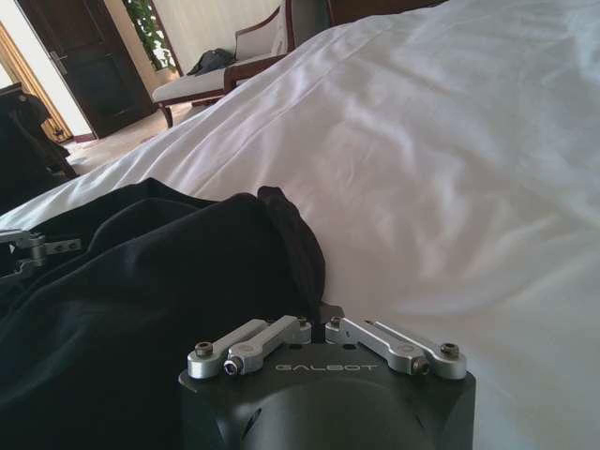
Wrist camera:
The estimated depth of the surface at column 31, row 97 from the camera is 2.830 m.
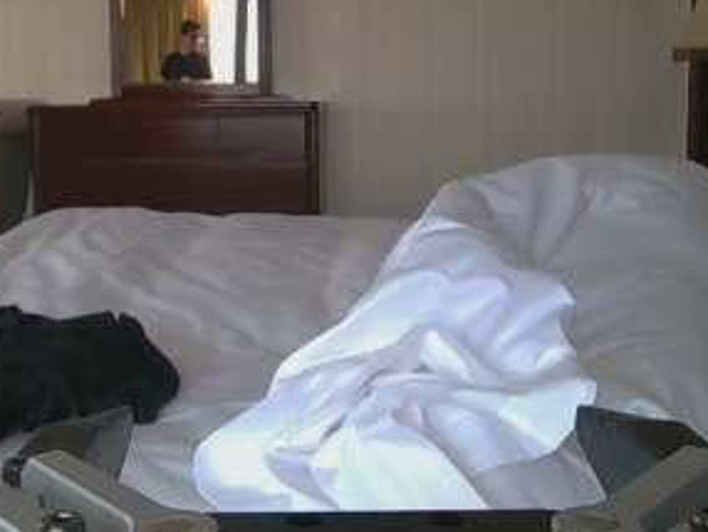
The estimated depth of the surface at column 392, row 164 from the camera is 4.225 m.
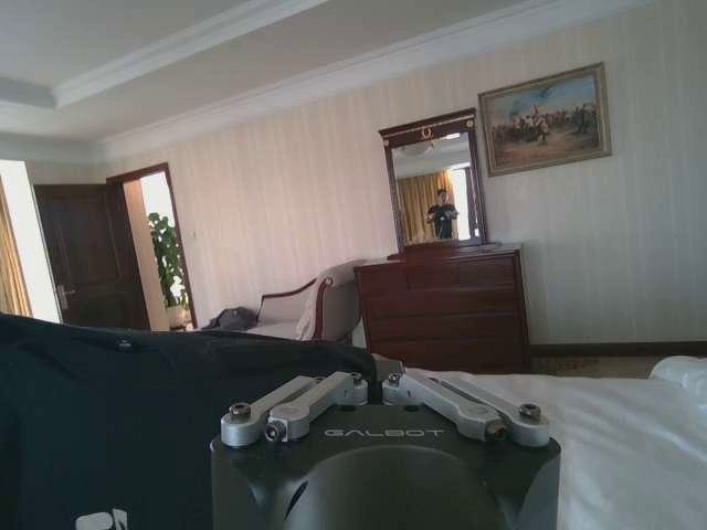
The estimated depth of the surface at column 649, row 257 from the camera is 2.832 m.
